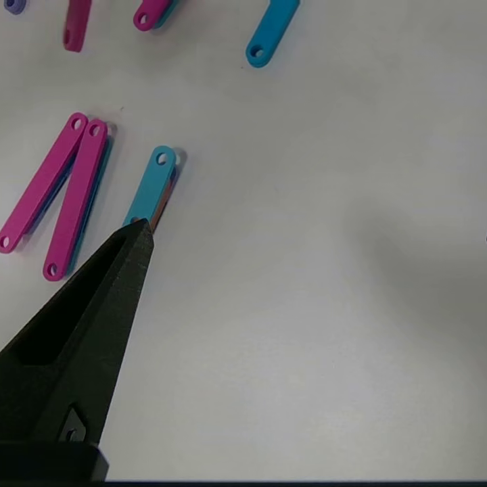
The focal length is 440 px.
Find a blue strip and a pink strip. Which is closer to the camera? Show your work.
Blue strip: pixel (266, 46), depth ≈ 31.1 cm
Pink strip: pixel (44, 181), depth ≈ 34.9 cm
Compare the depths: 31.1 < 34.9
Closer: blue strip
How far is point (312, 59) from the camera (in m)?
0.307
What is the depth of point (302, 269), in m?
0.284
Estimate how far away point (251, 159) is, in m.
0.309
